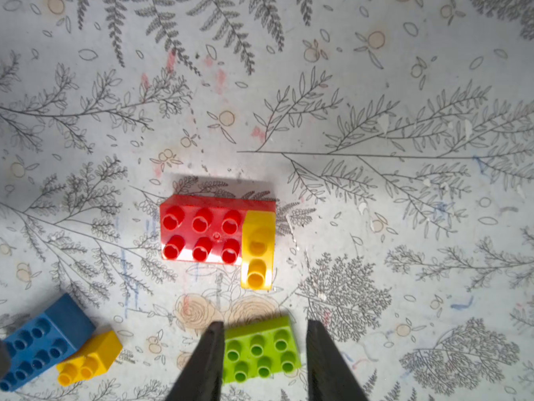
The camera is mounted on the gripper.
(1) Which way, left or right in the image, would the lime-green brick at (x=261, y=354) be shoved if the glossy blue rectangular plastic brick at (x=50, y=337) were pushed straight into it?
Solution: right
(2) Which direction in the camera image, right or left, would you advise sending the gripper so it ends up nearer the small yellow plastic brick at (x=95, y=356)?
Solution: left
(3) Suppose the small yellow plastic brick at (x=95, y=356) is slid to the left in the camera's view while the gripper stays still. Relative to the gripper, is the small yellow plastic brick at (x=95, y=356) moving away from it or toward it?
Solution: away from it
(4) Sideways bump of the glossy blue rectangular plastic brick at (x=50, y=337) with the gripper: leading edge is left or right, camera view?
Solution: left
